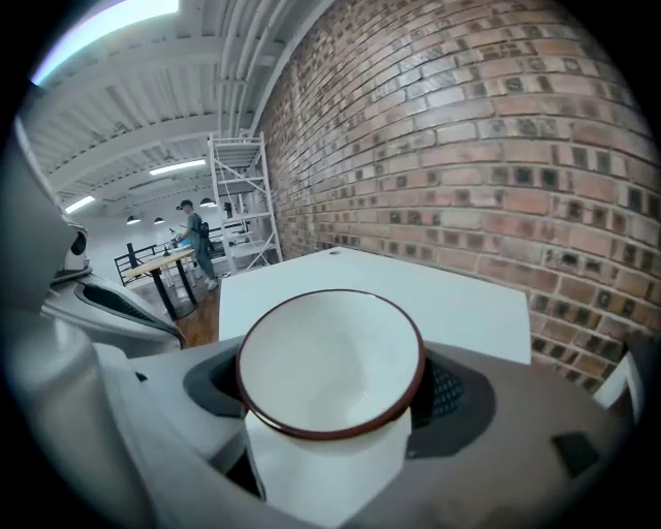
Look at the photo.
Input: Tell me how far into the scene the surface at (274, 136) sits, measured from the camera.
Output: 125 cm
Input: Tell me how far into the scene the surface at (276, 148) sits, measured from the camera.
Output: 127 cm
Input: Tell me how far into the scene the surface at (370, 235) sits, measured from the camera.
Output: 66 cm
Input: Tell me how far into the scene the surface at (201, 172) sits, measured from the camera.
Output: 347 cm
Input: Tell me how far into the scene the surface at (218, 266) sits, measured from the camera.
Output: 338 cm
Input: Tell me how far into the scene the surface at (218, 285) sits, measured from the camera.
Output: 245 cm
